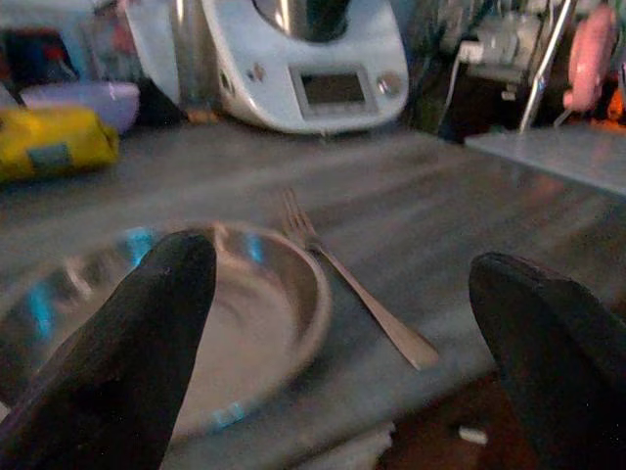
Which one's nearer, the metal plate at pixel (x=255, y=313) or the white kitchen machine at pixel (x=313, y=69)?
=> That's the metal plate.
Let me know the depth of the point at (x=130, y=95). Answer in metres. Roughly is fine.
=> It's roughly 0.55 metres from the lens.
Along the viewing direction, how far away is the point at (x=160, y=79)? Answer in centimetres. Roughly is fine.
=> I'd say 63 centimetres.
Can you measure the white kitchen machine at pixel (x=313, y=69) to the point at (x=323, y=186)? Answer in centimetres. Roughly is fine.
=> Around 23 centimetres, point to point.
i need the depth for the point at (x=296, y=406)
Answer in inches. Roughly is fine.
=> That's 7 inches.
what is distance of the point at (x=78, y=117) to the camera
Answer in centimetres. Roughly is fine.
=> 41 centimetres from the camera.
